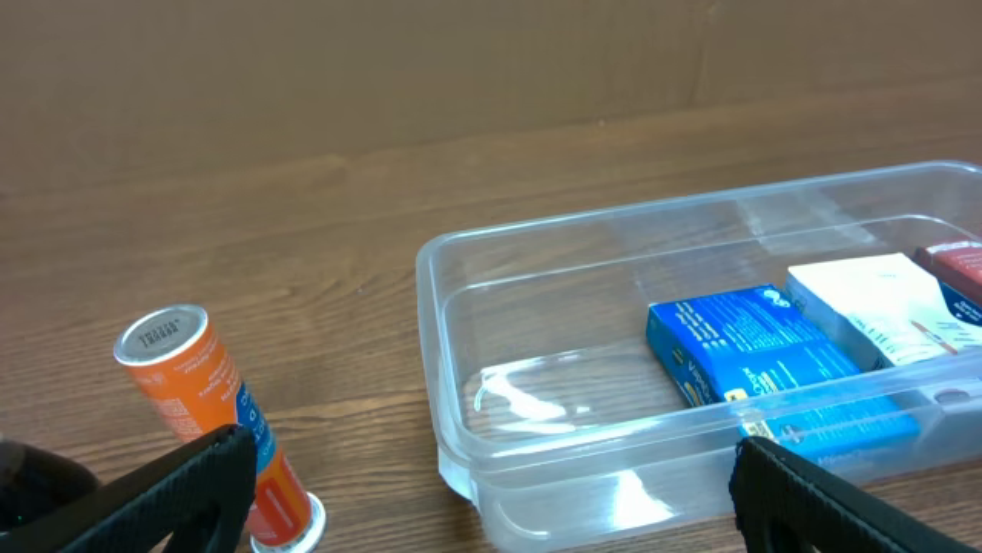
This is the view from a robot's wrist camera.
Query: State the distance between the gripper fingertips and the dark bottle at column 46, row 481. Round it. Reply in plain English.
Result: Estimated at 8 in.
